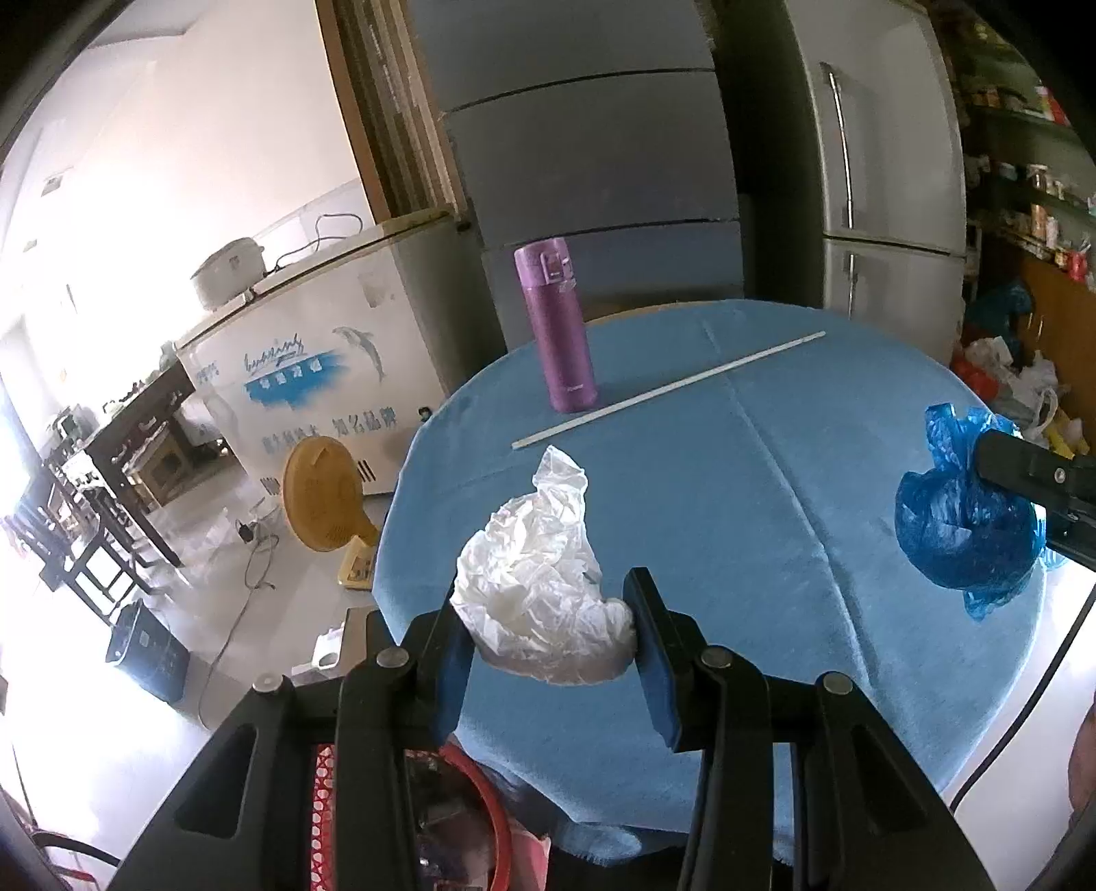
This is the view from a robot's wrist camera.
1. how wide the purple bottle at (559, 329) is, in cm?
6.2cm
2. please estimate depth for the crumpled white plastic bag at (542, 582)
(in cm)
9.4cm
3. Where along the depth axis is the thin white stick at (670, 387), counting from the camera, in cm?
55.1cm
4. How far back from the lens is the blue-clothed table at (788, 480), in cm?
37.8cm
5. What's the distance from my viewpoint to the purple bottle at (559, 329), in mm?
482mm
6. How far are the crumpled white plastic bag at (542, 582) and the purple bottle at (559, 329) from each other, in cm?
43.4cm
